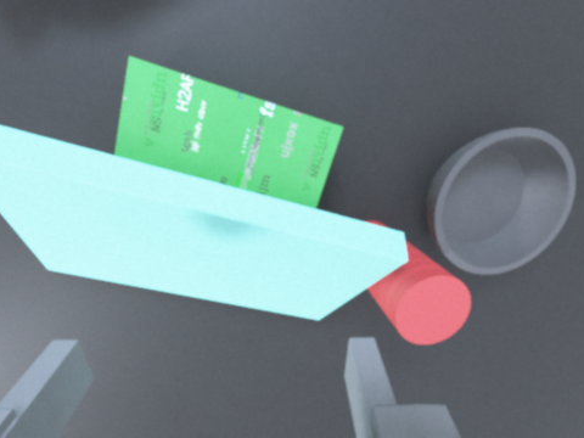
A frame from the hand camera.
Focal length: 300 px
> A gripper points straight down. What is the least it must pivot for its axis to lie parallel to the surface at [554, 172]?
~15°.
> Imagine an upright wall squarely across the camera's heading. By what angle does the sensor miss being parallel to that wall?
~71°.
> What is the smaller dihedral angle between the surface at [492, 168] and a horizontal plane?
~0°.
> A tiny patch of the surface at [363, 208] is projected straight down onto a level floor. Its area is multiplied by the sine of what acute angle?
~90°.
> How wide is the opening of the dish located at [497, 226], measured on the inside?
~80 mm.
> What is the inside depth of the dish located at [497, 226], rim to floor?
~22 mm.
